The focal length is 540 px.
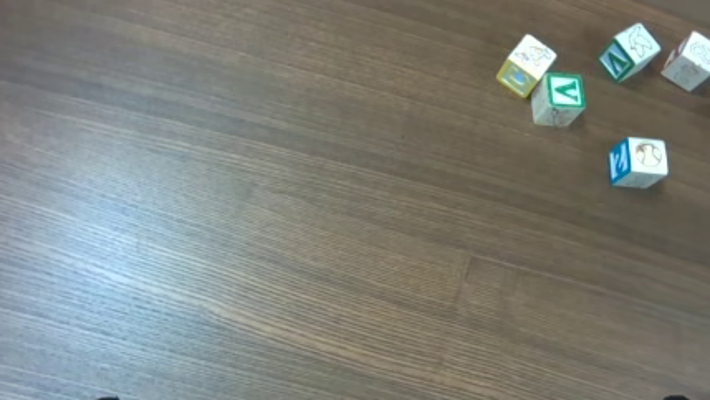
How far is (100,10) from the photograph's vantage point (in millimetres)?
441

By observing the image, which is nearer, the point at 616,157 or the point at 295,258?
the point at 295,258

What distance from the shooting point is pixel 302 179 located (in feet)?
1.321

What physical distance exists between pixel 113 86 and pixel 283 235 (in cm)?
17.1

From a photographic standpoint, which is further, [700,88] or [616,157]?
[700,88]

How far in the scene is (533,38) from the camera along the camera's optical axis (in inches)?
16.82

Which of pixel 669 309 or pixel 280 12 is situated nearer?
pixel 669 309

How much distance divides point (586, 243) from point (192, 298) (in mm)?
291

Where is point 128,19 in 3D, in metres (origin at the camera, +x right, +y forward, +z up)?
(-0.175, 0.440, 0.140)

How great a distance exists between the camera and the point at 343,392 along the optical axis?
0.350m

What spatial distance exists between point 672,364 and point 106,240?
41.3 cm

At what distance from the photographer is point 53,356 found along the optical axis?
1.137ft

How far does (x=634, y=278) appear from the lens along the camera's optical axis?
15.50 inches

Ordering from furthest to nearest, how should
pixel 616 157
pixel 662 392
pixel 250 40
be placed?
pixel 250 40 → pixel 616 157 → pixel 662 392

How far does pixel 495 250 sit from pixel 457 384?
10.2 cm

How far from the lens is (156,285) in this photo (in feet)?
1.203

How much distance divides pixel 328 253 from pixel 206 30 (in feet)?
0.676

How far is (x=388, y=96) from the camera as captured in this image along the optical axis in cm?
43.4

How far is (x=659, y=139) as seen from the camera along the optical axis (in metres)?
0.440

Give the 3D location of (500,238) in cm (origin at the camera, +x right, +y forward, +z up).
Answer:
(11.0, 39.7, -2.9)

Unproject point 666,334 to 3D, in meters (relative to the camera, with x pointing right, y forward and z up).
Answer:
(0.233, 0.379, -0.101)

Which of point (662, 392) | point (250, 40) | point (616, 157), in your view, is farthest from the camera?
point (250, 40)

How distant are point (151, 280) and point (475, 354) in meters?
0.227
